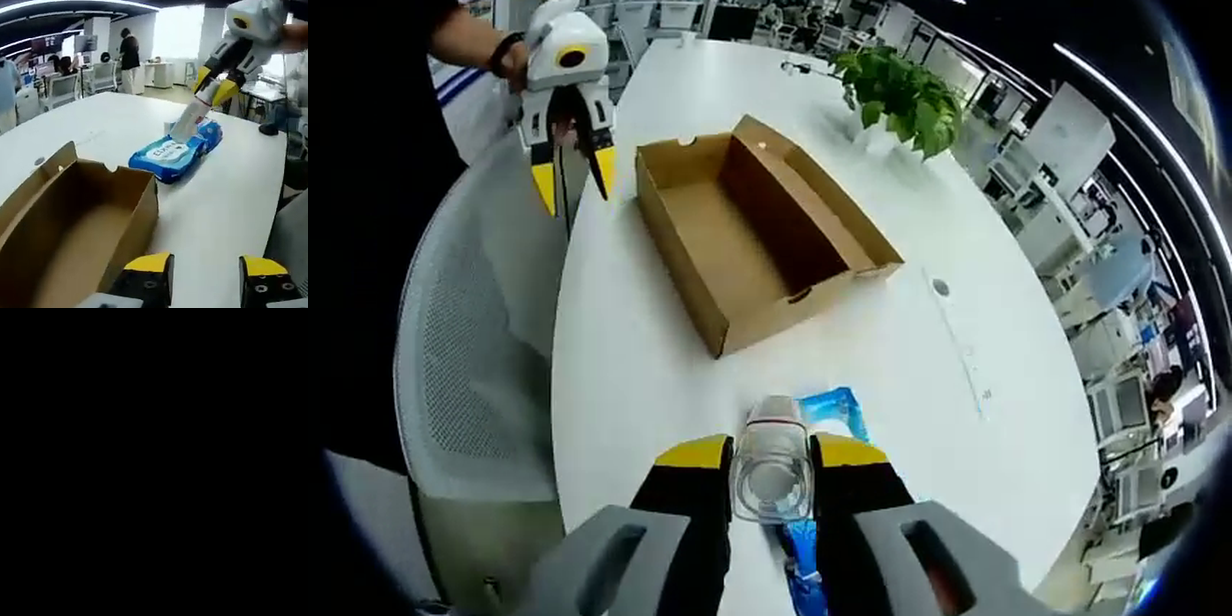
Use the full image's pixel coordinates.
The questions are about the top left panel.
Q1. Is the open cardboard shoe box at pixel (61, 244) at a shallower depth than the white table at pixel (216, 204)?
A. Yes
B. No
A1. A

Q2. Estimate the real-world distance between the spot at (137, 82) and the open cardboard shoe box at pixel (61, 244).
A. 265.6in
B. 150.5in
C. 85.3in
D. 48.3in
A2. B

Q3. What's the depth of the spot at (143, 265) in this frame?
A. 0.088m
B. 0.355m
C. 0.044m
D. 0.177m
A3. A

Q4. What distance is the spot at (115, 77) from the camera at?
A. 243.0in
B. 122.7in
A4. B

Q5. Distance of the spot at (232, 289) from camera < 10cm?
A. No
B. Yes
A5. A

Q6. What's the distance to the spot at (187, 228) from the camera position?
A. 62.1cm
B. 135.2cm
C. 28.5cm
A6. C

